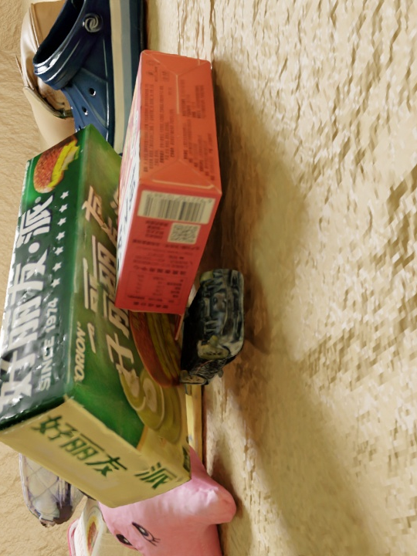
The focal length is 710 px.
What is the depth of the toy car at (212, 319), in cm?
41.4
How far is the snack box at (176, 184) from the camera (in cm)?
41.9
